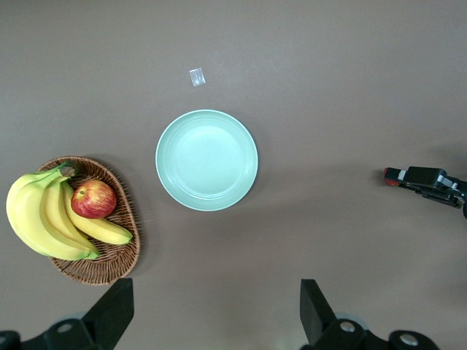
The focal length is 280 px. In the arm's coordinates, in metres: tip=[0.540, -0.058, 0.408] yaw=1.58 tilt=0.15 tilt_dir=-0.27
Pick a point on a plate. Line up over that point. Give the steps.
Plate: at (206, 160)
Spot straight below the gripper: (238, 162)
Offset right in the image ≈ -0.064 m
Offset up in the image ≈ 0.005 m
Image right, in the arm's axes = (cos(yaw), sin(yaw)) = (cos(1.58), sin(1.58)) = (-0.009, 1.000)
Image up, in the arm's axes = (-sin(yaw), cos(yaw)) = (-1.000, -0.009)
Move = offset right × image right + offset up × image up = -0.064 × (-0.009, 1.000) + 0.005 × (-1.000, -0.009) = (-0.004, -0.064) m
Target = tip + move = (0.540, -0.058) + (-0.004, -0.064) = (0.536, -0.122) m
Distance to move = √((-0.004)² + (-0.064)²) = 0.064 m
Lined up to begin with (within 0.02 m)? 0.064 ≥ 0.02, so no
